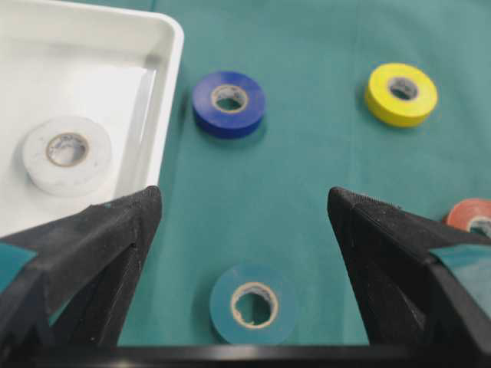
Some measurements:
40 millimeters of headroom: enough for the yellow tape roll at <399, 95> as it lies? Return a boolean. True
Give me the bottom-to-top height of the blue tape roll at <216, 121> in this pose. 19 millimeters.
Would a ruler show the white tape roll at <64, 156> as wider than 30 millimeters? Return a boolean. True
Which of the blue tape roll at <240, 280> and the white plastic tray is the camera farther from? The white plastic tray.
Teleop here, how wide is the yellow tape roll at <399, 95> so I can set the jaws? 73 millimeters.
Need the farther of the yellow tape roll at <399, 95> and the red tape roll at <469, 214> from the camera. The yellow tape roll.
